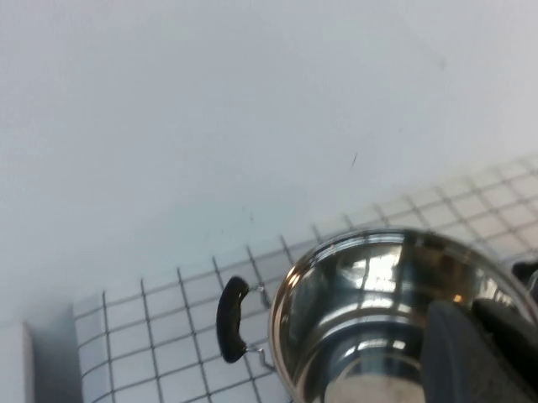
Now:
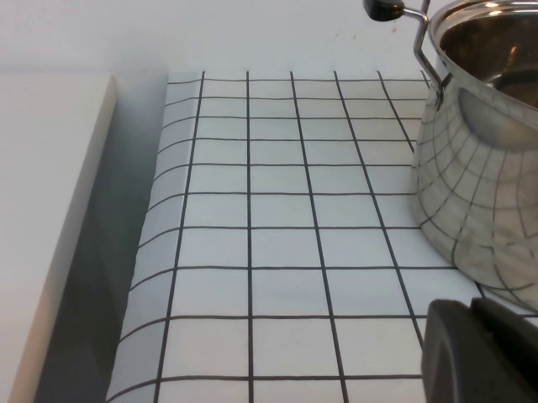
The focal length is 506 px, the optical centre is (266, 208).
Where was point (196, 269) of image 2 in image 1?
out of view
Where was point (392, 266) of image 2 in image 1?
out of view
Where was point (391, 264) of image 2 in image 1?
out of view
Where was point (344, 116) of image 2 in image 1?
hidden
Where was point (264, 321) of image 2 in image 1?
out of view
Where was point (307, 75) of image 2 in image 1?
[192, 274]
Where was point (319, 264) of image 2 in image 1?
out of view
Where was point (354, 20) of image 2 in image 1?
[217, 229]
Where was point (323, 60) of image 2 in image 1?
[201, 259]
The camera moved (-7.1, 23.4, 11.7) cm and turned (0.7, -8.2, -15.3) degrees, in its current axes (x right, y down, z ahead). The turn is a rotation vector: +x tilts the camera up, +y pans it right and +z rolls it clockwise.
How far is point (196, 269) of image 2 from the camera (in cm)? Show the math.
In image 1: out of view, so can't triangulate
Depth by eye ≈ 34.7 cm
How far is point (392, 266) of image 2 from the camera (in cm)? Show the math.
In image 1: out of view, so can't triangulate
Depth by eye ≈ 35.1 cm
